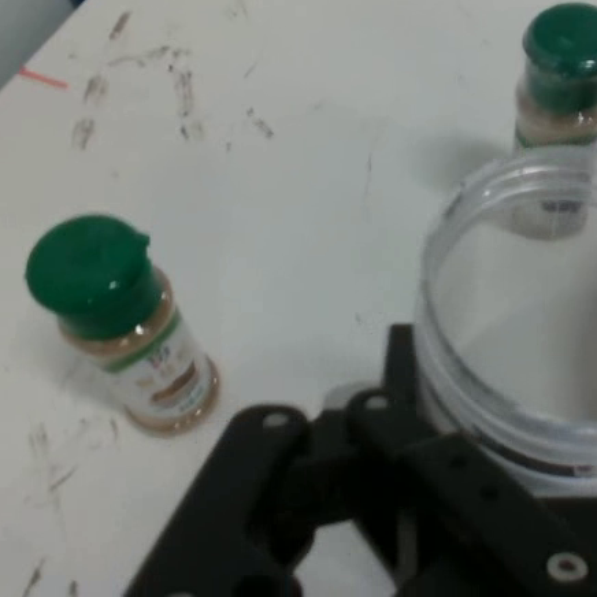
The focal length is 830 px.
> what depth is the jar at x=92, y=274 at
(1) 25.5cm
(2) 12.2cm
(1)
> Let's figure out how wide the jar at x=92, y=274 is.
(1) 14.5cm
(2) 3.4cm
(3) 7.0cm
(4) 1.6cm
(2)
